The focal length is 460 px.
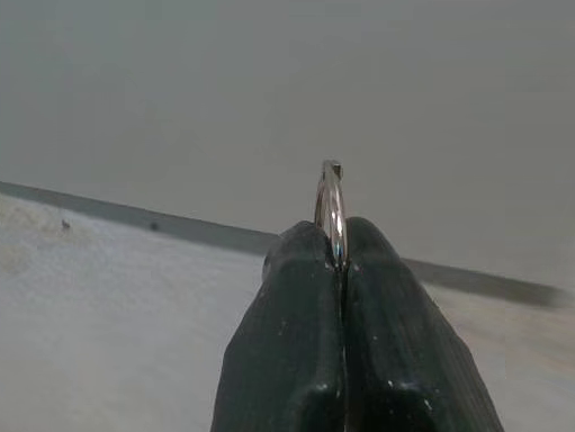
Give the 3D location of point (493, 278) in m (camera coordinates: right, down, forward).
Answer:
(0.061, 0.018, 0.134)

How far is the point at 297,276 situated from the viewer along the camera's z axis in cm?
7.0

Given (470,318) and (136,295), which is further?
(136,295)

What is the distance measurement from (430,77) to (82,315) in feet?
0.595

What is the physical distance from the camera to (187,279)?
0.588ft

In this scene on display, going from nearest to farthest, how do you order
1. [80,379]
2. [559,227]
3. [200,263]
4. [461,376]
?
[461,376], [559,227], [200,263], [80,379]

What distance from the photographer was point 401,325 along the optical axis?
65 millimetres

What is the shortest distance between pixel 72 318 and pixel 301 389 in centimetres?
19.1

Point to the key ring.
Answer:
[329, 199]

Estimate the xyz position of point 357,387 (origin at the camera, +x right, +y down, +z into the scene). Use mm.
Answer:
(10, 24, 63)

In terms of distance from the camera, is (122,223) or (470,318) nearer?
(470,318)

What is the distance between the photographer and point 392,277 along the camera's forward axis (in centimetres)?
7.2

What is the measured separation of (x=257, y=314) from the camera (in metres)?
0.066

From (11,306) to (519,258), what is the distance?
0.232 metres

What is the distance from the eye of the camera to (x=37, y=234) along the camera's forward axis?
21.2 cm

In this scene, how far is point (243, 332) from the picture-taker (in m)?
0.064

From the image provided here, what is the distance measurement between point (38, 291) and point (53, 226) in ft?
0.121

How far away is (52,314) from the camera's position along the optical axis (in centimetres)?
21.9
